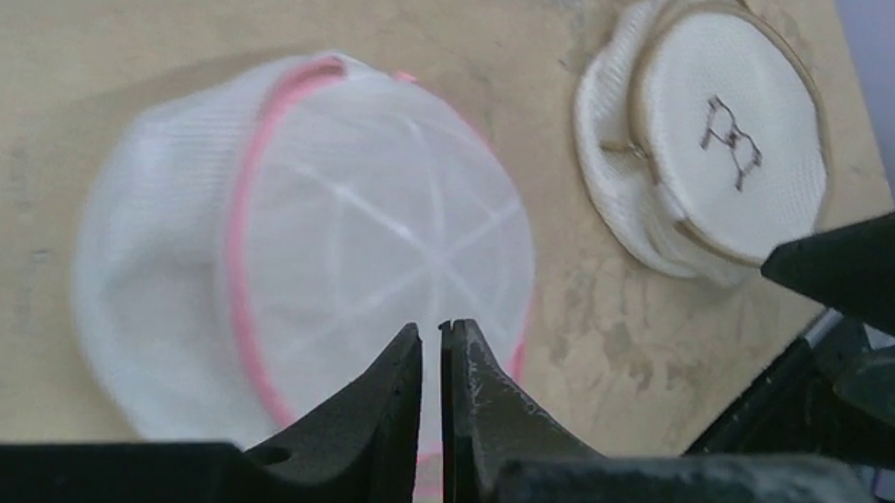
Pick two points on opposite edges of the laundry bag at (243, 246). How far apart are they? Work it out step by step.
Real span ≈ 17.5 cm
Endpoints: (84, 215), (528, 302)
Apparent span = √((528 − 84)² + (302 − 215)²) = 452 px
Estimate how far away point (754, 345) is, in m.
0.438
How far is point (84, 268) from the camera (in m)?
0.187
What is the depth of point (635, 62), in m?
0.357
